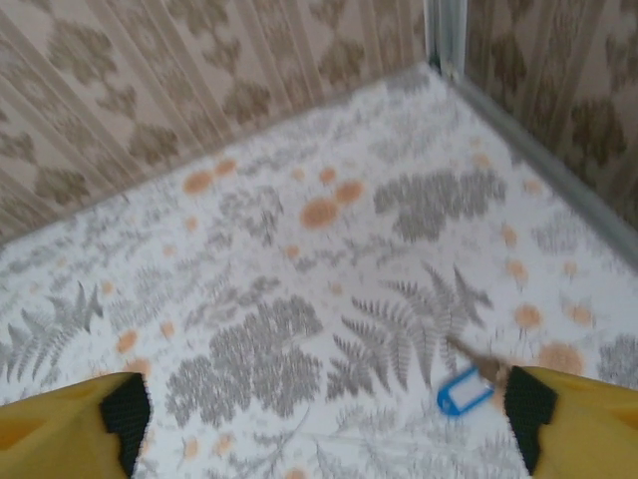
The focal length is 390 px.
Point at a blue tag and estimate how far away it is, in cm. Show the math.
Pixel: (469, 389)
Endpoints: (440, 408), (484, 379)
Span in pixels = sqrt((484 - 440)^2 + (408 - 379)^2) = 53 px
Real span: about 4.1 cm
Distance from the camera = focal length * real span / span in pixels = 390 * 4.1 / 53 = 30.2 cm
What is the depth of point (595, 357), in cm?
28.1
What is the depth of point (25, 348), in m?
0.418
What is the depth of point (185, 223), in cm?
46.5
